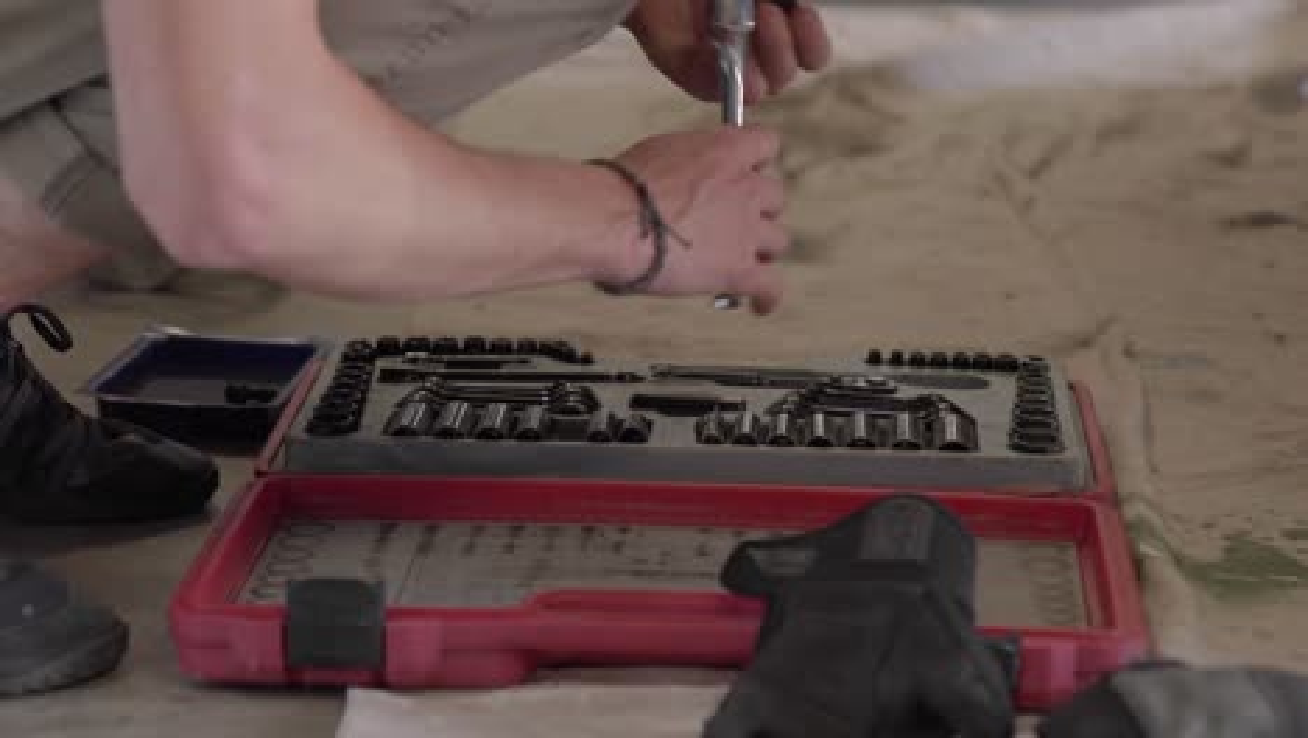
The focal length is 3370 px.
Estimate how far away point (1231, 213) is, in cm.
251.1
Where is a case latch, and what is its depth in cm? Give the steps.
Pixel: (336, 624)
Edge pixels: (286, 621), (384, 627)
Apparent span = √((384 − 286)² + (627 − 621)²) = 98 px
Physical span ≈ 4.5 cm
Depth = focal length × physical span ÷ apparent span = 3370 × 4.5 ÷ 98 = 154.7 cm
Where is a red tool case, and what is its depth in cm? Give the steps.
Pixel: (624, 616)
Edge pixels: (180, 591), (1127, 574)
Apparent span = √((1127 − 180)² + (591 − 574)²) = 947 px
Physical span ≈ 44.3 cm
Depth = focal length × physical span ÷ apparent span = 3370 × 44.3 ÷ 947 = 157.6 cm
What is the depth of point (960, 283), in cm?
234.1
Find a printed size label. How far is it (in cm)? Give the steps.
Pixel: (599, 563)
Edge pixels: (264, 554), (1077, 580)
Apparent span = √((1077 − 264)² + (580 − 554)²) = 813 px
Physical span ≈ 40.4 cm
Depth = focal length × physical span ÷ apparent span = 3370 × 40.4 ÷ 813 = 167.5 cm
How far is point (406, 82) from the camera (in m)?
1.73
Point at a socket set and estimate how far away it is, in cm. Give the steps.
Pixel: (697, 420)
Edge pixels: (294, 412), (1091, 429)
Apparent span = √((1091 − 294)² + (429 − 412)²) = 797 px
Physical span ≈ 42.4 cm
Depth = focal length × physical span ÷ apparent span = 3370 × 42.4 ÷ 797 = 179.3 cm
